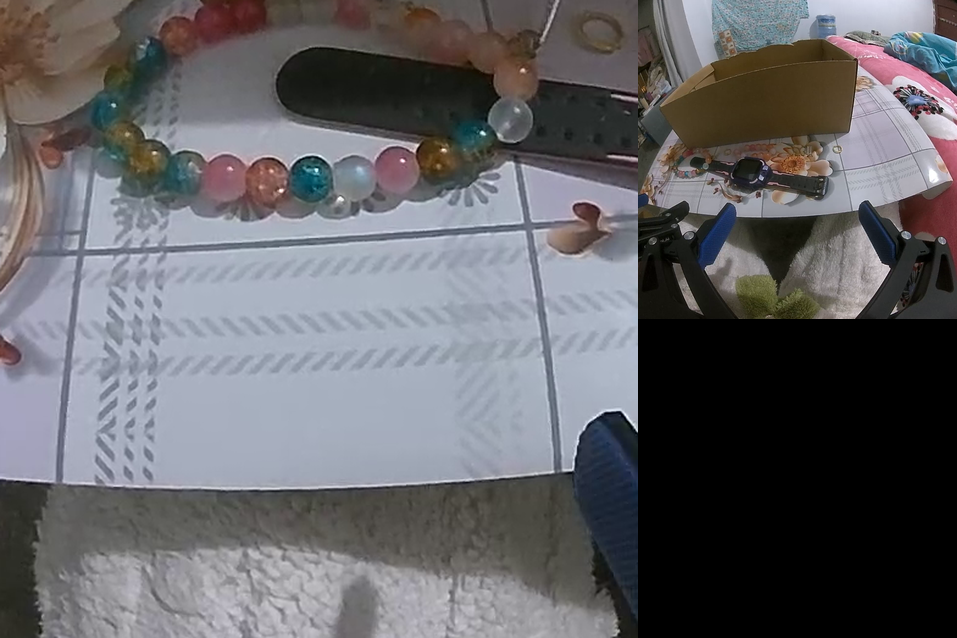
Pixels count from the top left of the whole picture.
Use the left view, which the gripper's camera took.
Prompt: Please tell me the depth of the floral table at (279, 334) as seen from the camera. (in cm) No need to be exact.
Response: Looks like 15 centimeters.

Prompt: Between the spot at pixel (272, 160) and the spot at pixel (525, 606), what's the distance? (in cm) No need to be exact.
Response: approx 13 centimeters

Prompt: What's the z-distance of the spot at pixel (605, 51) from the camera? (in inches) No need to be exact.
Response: 7 inches or so.

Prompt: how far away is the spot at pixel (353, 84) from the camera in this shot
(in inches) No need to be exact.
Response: The camera is 7 inches from the spot at pixel (353, 84).

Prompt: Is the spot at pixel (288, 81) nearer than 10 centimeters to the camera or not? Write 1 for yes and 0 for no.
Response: 0

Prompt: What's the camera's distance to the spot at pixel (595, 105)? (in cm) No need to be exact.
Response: Its depth is about 16 centimeters.

